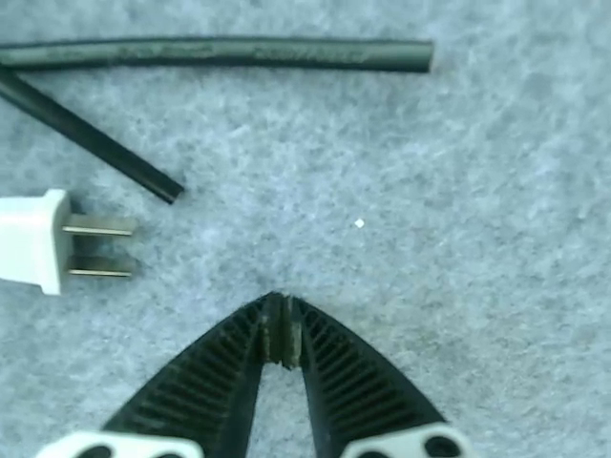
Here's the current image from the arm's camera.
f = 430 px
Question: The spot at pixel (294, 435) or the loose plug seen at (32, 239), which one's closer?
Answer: loose plug seen at (32, 239)

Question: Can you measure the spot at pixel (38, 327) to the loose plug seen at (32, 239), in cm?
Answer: 4.2

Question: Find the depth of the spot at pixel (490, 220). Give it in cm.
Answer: 10.3

